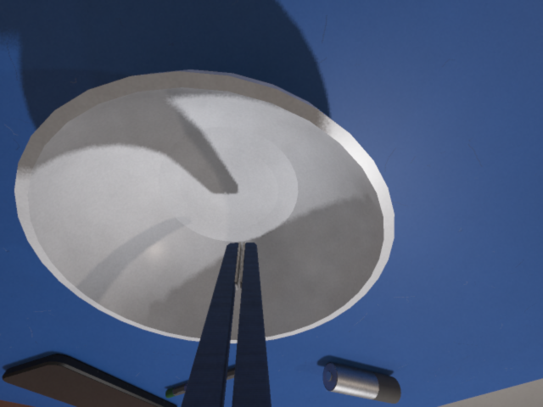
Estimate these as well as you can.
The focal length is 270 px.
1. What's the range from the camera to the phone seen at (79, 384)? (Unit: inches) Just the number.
9.4
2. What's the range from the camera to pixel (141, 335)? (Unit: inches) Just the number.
8.0
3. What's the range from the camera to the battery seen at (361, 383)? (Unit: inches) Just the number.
8.8
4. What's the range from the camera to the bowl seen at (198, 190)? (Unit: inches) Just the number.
4.6
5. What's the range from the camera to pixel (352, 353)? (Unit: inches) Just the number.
8.8
